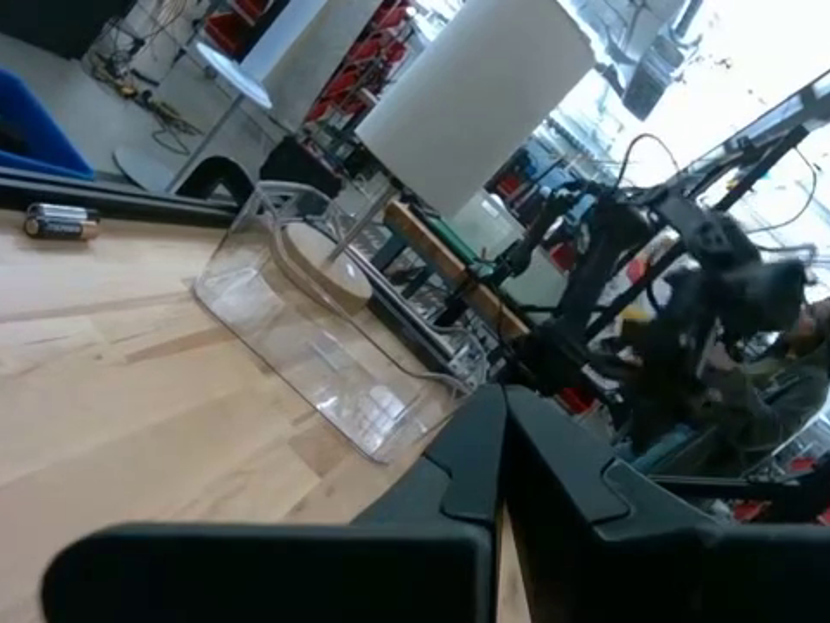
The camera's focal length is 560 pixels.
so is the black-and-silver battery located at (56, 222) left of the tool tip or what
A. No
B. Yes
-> B
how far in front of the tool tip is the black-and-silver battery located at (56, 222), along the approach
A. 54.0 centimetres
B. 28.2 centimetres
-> B
